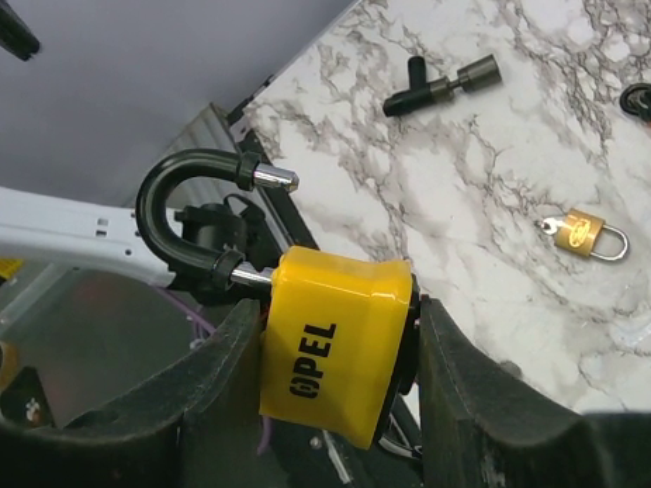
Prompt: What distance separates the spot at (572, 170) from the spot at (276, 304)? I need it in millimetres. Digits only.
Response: 436

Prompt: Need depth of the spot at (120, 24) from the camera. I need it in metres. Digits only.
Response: 0.646

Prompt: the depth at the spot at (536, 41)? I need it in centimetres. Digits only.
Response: 54.9

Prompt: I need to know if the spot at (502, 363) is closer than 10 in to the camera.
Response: no

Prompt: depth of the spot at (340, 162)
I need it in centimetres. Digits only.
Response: 63.8

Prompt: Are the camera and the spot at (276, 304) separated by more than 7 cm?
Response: yes

